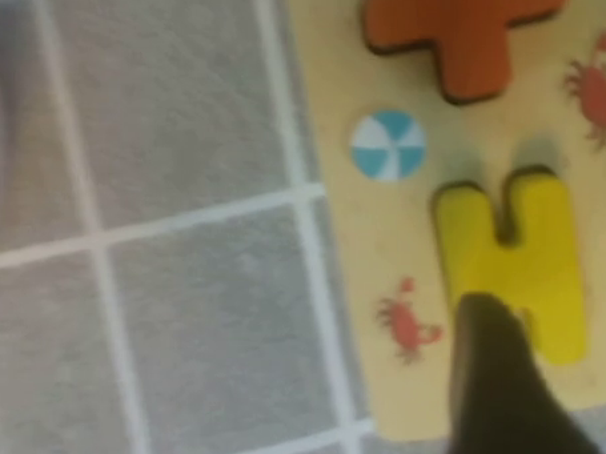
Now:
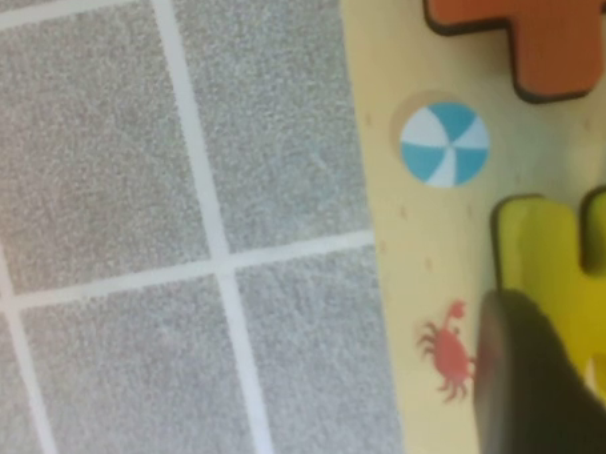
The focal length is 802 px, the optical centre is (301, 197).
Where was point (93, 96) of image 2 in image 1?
[185, 42]
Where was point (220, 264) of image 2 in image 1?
[298, 193]
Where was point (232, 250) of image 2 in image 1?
[309, 180]
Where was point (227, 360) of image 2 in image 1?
[302, 287]
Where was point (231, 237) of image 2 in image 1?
[308, 167]
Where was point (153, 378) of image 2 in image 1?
[234, 307]
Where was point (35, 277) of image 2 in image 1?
[123, 213]
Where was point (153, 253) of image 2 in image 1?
[236, 187]
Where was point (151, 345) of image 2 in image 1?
[232, 275]
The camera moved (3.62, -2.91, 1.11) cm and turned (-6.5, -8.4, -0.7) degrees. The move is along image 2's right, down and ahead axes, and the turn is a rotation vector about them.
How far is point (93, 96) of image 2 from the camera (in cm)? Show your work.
Match in image 1: (185, 42)
Lens distortion: small
With the camera's turn undone = (185, 42) rotated by (6.5, 8.4, 0.7) degrees = (304, -54)
Parallax in x = 304 - 93 = 211 px
Pixels from centre = 304 - 301 = 3 px
Depth = (focal length * move right - pixels from centre * move ahead) / parallax = (802 * 3.62 - 3 * 1.11) / 211 = (2903.24 - 3.33) / 211 = 2899.91 / 211 = 13.7 cm
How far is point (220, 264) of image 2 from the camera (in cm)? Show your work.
Match in image 1: (298, 193)
Lens distortion: small
With the camera's turn undone = (298, 193) rotated by (6.5, 8.4, 0.7) degrees = (418, 102)
Parallax in x = 418 - 220 = 198 px
Pixels from centre = 418 - 301 = 117 px
Depth = (focal length * move right - pixels from centre * move ahead) / parallax = (802 * 3.62 - 117 * 1.11) / 198 = (2903.24 - 129.87) / 198 = 2773.37 / 198 = 14.0 cm
